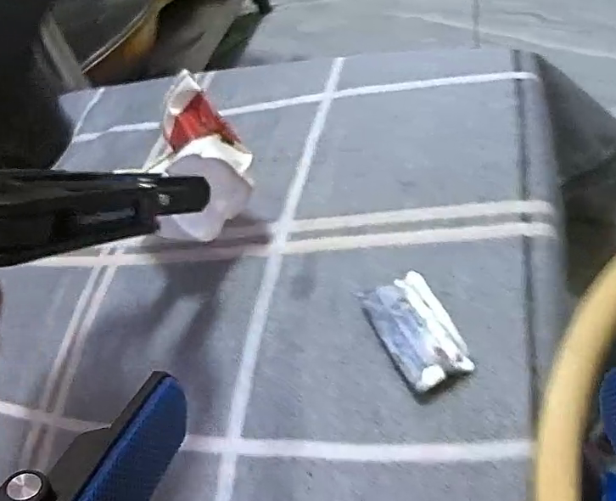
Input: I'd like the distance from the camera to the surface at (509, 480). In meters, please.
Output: 0.179 m
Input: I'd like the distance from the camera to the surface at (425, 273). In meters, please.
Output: 0.249 m
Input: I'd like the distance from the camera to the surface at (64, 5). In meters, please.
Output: 0.719 m
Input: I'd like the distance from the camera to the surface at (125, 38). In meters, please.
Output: 0.580 m
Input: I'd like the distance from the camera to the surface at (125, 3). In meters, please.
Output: 0.636 m
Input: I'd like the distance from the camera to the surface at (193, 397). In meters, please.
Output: 0.248 m
